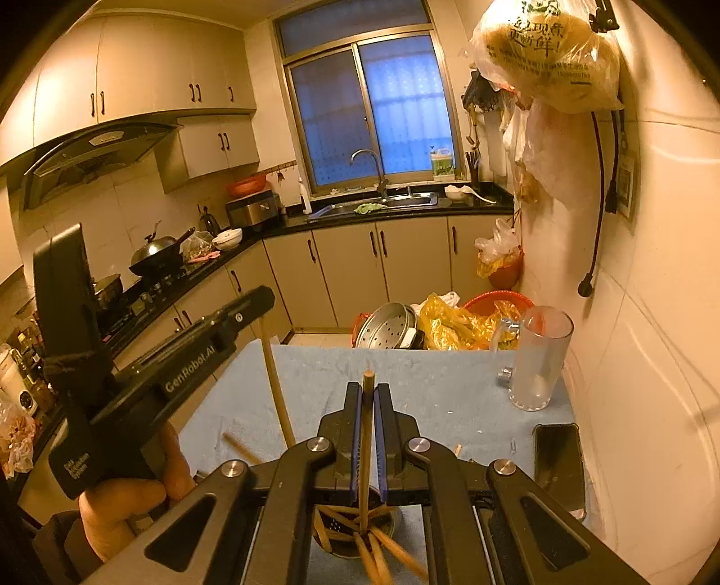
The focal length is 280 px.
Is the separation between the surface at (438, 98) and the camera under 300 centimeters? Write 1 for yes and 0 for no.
1
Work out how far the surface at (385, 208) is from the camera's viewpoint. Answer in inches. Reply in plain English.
The surface at (385, 208) sits 54.0 inches from the camera.
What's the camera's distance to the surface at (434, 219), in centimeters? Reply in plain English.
The surface at (434, 219) appears at a camera distance of 125.9 centimeters.
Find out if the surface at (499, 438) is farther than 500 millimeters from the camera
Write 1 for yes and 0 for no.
0
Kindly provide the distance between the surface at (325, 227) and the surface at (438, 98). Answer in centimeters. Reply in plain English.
The vector from the surface at (325, 227) to the surface at (438, 98) has a length of 123.3 centimeters.
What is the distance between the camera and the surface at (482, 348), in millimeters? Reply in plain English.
From the lens, the surface at (482, 348) is about 808 millimeters away.
